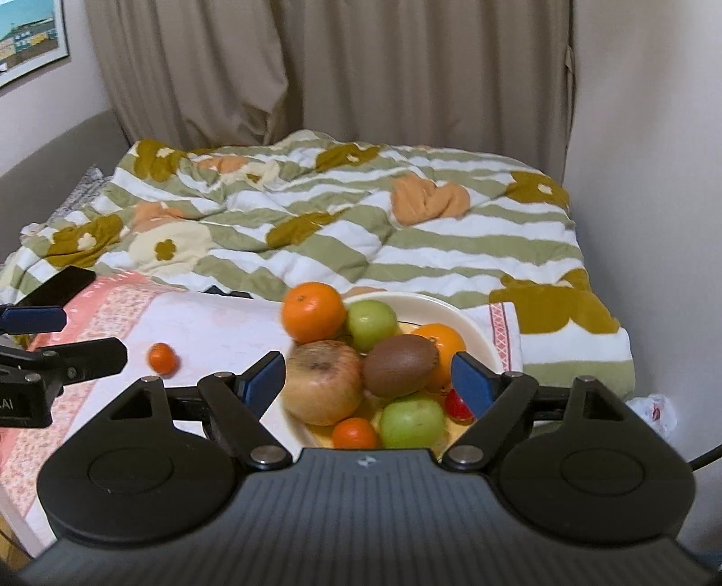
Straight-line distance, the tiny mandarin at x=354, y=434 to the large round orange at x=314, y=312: 11 centimetres.
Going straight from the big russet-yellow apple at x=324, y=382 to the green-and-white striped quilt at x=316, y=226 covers 59 centimetres.
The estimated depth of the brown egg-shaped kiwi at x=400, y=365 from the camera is 24 centimetres.
